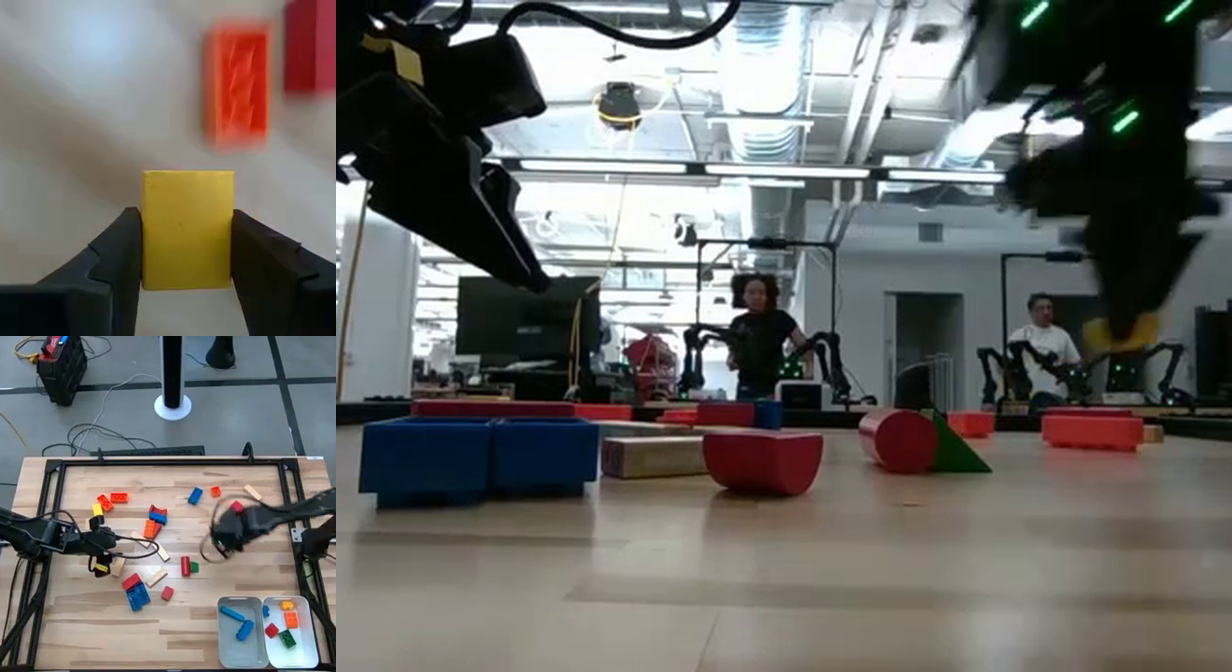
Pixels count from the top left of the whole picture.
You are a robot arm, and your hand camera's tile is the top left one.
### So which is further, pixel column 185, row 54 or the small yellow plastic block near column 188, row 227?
pixel column 185, row 54

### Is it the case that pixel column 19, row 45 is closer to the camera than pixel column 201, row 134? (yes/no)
Yes.

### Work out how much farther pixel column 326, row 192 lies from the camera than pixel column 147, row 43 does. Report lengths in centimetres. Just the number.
4.6

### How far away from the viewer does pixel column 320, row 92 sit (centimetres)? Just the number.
17.6

